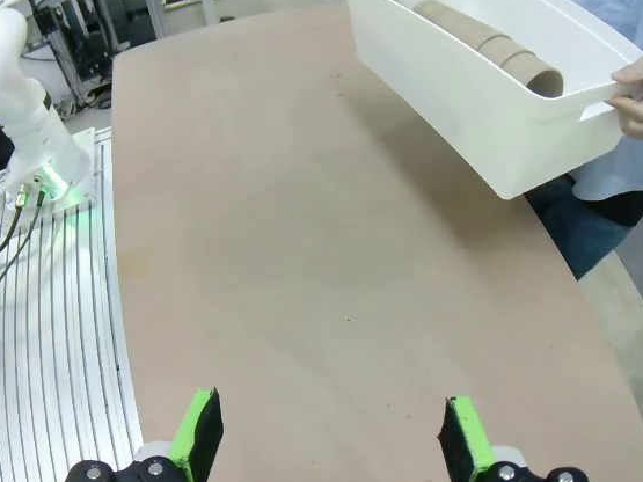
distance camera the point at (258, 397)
43.8 centimetres
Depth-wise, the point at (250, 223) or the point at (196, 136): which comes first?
The point at (250, 223)
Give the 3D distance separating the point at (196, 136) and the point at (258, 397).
43.9 centimetres
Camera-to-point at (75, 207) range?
76.6 centimetres
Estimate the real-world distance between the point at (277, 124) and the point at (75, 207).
46.4 centimetres
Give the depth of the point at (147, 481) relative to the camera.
7.7 centimetres
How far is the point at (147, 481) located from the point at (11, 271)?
84.8 centimetres
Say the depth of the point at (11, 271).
68.4 centimetres
